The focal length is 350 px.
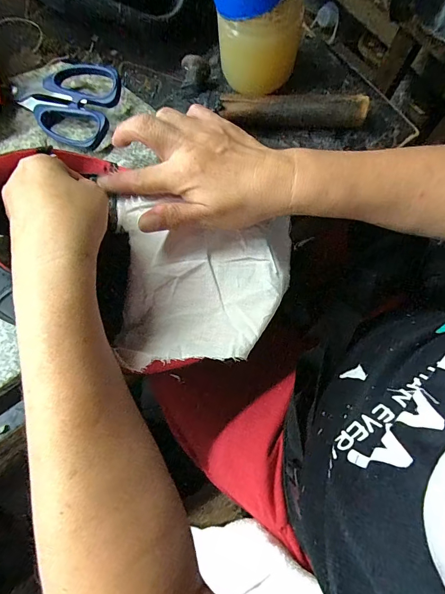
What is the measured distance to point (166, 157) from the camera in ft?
0.935

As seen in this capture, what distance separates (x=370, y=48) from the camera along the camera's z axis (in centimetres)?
90.8

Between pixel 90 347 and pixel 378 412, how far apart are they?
22.1 centimetres

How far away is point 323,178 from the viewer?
0.270 meters

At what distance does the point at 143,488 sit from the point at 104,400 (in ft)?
0.171

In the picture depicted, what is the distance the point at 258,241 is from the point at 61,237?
162 mm

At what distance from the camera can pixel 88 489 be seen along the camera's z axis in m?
0.176

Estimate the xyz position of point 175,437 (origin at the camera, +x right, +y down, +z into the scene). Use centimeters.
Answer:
(-6.9, 20.7, 52.0)

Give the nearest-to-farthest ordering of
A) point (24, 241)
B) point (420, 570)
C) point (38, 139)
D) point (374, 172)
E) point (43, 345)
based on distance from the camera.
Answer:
point (420, 570), point (43, 345), point (24, 241), point (374, 172), point (38, 139)

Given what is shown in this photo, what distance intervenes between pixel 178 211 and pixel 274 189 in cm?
7.5

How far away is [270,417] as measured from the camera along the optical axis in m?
0.420

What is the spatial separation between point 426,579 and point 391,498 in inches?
1.72

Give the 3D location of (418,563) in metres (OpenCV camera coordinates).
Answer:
(0.085, 0.115, 0.153)

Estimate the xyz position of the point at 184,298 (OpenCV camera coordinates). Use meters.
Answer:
(-0.032, 0.001, 0.298)

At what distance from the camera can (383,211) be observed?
0.283 meters

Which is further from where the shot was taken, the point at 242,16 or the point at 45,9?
the point at 45,9

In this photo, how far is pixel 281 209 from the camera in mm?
278

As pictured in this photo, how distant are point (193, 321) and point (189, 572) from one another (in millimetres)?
160

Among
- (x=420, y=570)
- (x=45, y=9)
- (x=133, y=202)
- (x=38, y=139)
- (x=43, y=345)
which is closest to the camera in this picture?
(x=420, y=570)

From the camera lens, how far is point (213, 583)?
39.9 cm

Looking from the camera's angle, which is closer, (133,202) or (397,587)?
(397,587)

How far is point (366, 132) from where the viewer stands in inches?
13.61

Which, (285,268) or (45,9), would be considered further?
(45,9)
